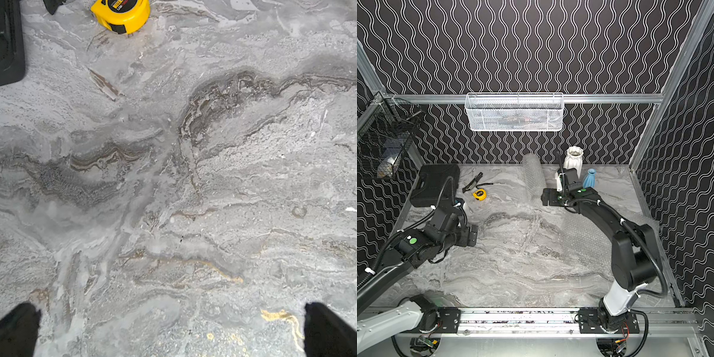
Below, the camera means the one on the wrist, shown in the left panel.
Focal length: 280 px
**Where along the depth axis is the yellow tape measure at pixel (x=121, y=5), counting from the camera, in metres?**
~0.310 metres

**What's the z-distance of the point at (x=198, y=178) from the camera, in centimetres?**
~29.1 centimetres

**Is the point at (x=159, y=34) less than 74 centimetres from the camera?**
Yes

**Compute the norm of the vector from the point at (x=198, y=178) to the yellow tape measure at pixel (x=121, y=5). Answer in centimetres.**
~20.4 centimetres

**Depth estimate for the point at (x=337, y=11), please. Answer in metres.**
~0.322 metres

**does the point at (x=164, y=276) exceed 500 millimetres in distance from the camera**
No

